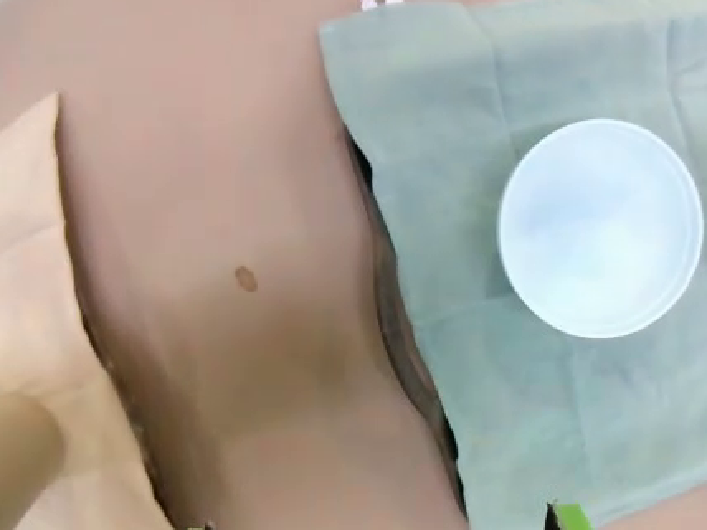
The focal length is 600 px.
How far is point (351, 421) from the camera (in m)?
0.37
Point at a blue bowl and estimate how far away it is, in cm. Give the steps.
Pixel: (603, 228)
Endpoints: (600, 119), (600, 339)
Apparent size = 339 - 119 = 220 px
True size ~ 11.5 cm
Distance = focal length * true size / apparent size = 600 * 11.5 / 220 = 31.4 cm
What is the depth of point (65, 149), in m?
0.31
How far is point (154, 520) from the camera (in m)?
0.35
